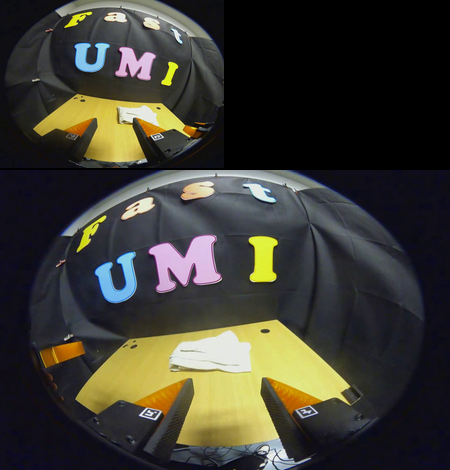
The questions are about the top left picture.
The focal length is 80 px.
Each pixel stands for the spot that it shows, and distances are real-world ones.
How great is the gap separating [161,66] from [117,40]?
0.496 meters

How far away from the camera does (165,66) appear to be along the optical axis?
0.584 m

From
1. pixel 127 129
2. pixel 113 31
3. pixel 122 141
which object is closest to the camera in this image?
pixel 122 141

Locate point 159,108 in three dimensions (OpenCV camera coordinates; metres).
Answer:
(0.545, 0.321, 0.697)

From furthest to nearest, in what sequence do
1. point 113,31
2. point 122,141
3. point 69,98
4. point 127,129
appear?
point 69,98 > point 113,31 > point 127,129 > point 122,141

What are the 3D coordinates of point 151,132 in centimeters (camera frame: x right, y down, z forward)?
(5.8, 8.3, 7.7)

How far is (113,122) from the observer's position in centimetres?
48.4

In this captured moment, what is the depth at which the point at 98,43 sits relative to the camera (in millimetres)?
569

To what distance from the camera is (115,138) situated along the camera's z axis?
329mm

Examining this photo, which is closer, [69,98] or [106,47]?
[106,47]

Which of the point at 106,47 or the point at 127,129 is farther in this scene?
the point at 106,47

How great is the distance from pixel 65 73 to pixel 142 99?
0.951 meters

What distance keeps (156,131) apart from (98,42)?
2.400ft

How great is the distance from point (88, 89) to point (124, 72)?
1.465 feet

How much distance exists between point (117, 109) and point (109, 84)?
290mm

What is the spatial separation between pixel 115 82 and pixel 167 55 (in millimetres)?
616

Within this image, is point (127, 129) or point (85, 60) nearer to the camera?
point (127, 129)

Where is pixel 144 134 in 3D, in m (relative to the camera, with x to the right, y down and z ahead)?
(0.046, 0.082, 0.076)

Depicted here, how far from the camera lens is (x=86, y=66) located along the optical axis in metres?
0.660

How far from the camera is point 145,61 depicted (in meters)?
0.596

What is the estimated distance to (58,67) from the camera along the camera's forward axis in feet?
2.229

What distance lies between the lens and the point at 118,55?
2.010 ft

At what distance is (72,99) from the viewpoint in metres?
0.736
